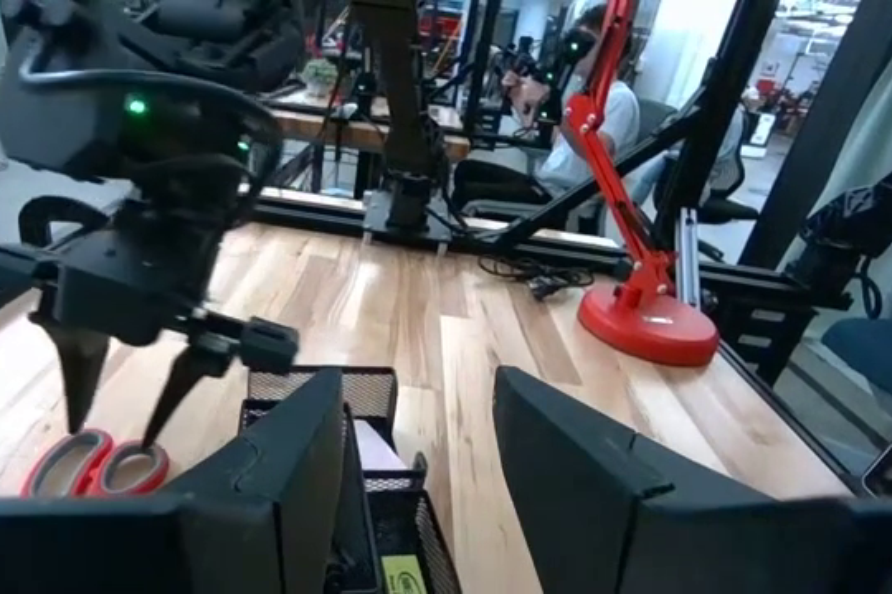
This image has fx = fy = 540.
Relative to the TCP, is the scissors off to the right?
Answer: no
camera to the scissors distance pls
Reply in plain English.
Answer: Roughly 32.9 cm.
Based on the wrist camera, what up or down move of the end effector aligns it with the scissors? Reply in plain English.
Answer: Shift 15.4 cm down to line up.
